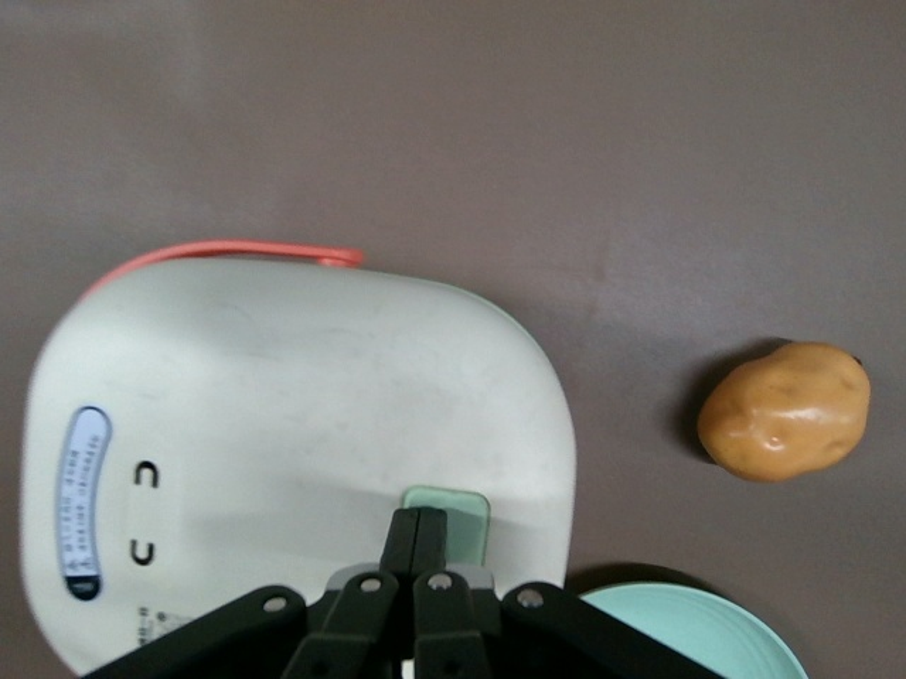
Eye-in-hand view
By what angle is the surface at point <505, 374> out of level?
approximately 36°
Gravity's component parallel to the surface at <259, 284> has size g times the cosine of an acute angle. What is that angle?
approximately 43°
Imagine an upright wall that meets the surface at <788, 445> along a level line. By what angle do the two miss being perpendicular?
approximately 11°
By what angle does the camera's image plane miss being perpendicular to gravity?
approximately 6°
